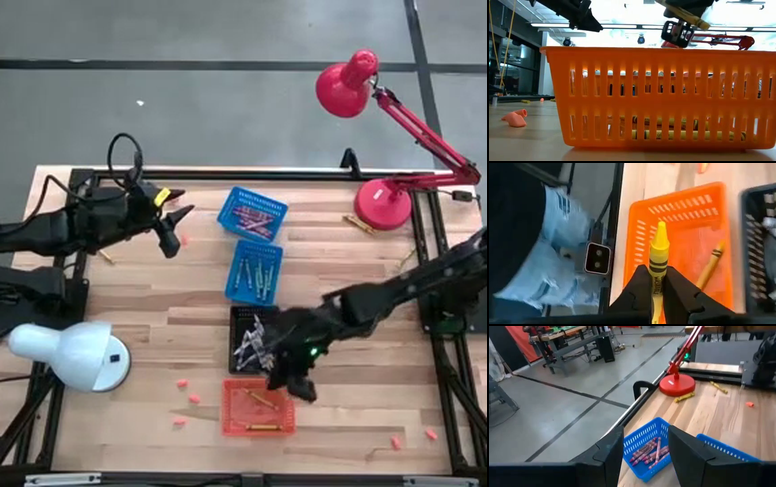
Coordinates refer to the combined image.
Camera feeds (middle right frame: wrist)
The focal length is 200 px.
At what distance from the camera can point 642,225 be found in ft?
0.83

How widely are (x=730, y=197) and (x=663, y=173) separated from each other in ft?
0.36

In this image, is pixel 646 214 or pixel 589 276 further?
pixel 589 276

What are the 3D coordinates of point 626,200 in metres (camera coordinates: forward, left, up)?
(0.329, 0.009, 0.073)

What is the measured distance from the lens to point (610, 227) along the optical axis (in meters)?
0.34

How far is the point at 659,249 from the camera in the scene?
86 mm

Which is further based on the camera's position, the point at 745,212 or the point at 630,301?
the point at 745,212

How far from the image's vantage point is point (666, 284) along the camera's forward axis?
8.6 cm

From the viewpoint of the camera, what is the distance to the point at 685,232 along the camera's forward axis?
0.25 metres

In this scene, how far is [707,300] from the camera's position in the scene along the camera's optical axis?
6.7 cm

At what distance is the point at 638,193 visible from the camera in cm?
31.8

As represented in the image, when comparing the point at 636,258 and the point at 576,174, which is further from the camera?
the point at 576,174

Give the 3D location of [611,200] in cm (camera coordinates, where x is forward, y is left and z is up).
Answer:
(35.0, 3.7, 7.8)

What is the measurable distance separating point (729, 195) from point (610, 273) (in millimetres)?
201

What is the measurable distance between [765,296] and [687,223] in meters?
0.12

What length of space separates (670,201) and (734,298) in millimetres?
125

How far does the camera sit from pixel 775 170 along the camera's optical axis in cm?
20.2
